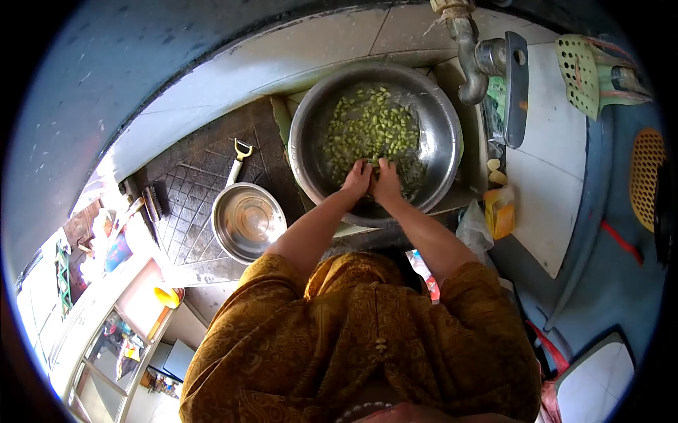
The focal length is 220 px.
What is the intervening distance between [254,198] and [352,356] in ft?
1.569

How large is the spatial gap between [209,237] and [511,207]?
871 mm

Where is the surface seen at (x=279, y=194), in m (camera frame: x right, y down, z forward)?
(-0.161, -0.056, 0.553)

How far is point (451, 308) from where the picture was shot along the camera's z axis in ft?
0.834

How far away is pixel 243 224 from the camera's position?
583 millimetres

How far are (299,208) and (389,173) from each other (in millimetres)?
246

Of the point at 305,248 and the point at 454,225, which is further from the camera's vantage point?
the point at 454,225

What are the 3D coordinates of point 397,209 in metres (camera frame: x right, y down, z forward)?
(0.118, -0.015, 0.447)

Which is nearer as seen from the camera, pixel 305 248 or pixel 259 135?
pixel 305 248

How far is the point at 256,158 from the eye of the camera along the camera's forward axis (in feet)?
1.739

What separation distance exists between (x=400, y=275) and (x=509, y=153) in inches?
16.99

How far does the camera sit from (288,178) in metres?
0.541

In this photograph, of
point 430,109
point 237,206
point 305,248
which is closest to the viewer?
point 305,248

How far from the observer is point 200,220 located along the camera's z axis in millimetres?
595

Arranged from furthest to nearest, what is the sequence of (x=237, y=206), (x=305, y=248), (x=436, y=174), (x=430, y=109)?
1. (x=237, y=206)
2. (x=436, y=174)
3. (x=430, y=109)
4. (x=305, y=248)

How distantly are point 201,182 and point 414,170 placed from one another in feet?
2.030

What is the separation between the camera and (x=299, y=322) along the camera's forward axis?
226 mm

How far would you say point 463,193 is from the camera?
624mm

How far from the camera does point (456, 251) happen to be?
1.157 feet

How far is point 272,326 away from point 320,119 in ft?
1.477

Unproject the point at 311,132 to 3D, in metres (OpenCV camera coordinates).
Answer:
(-0.069, -0.195, 0.477)

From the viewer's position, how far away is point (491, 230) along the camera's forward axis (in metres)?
0.474
